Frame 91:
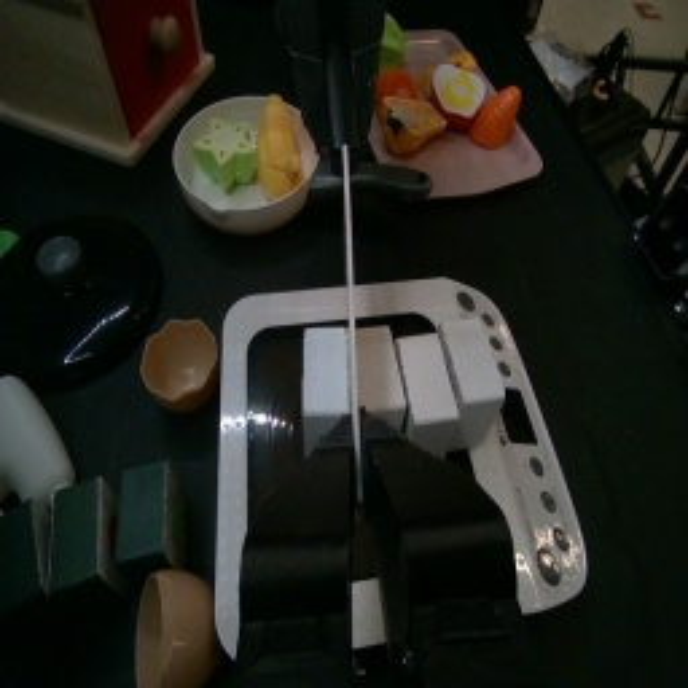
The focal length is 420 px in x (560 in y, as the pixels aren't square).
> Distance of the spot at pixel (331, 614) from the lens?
It's roughly 7.0 centimetres from the lens.
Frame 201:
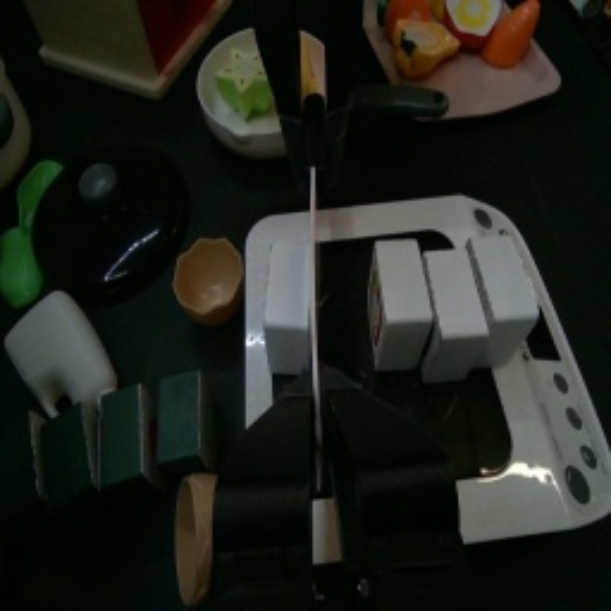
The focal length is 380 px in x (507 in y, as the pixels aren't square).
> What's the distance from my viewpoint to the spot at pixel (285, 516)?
Depth: 7.0 centimetres.
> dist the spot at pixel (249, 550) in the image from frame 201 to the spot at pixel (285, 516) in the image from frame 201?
approx 0.8 centimetres
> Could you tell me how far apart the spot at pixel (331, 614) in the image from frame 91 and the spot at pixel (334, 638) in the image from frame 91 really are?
Best guess: 0.3 centimetres.
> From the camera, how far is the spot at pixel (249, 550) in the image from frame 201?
I'd say 6.9 centimetres.
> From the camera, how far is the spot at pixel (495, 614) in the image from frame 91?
I'd estimate 7.1 centimetres.
